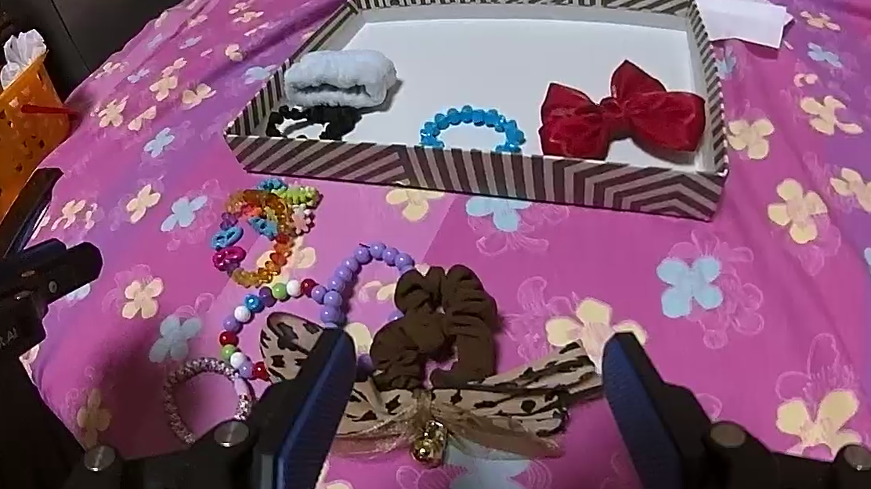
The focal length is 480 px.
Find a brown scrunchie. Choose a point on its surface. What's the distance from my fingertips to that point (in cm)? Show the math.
Where the fingertips would meet: pixel (478, 346), depth ≈ 12.9 cm
Brown scrunchie: pixel (434, 318), depth ≈ 21.3 cm
Ahead = object depth - fingertip depth = 21.3 - 12.9 = 8.4 cm
Right of the fingertips ≈ -1.9 cm
Down from the fingertips ≈ 1.0 cm
Distance = sqrt(ahead^2 + right^2 + down^2) = sqrt(8.4^2 + (-1.9)^2 + 1.0^2) = 8.7 cm
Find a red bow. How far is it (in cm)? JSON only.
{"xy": [620, 110], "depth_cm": 28.6}
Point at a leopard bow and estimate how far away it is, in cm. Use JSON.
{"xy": [449, 398], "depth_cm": 18.9}
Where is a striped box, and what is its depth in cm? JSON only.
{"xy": [496, 180], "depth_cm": 26.8}
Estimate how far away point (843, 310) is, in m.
0.190
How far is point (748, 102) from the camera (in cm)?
29.6
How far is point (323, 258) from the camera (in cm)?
27.1
